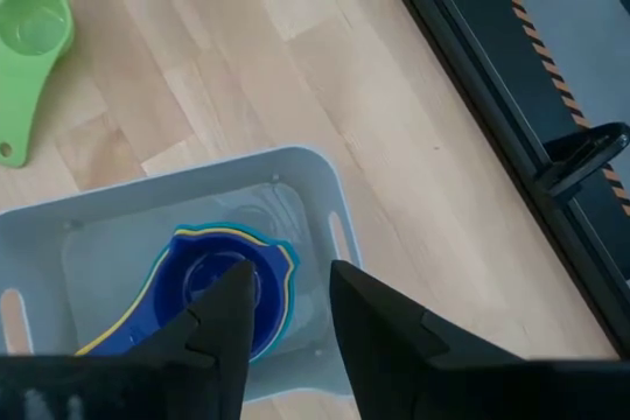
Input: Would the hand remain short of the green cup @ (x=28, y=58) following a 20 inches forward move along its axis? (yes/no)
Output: No.
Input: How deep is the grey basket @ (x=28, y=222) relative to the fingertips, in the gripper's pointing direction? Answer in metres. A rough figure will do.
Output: 0.10
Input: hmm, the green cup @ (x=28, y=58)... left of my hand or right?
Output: left
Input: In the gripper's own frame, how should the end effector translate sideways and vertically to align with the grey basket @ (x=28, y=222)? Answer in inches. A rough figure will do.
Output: left: 6, down: 1
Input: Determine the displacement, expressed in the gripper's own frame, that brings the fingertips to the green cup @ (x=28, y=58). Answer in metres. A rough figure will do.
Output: left: 0.17, up: 0.06, forward: 0.18
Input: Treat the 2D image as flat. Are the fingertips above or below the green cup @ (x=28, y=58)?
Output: Below.
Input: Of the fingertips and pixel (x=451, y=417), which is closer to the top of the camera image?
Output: The fingertips.
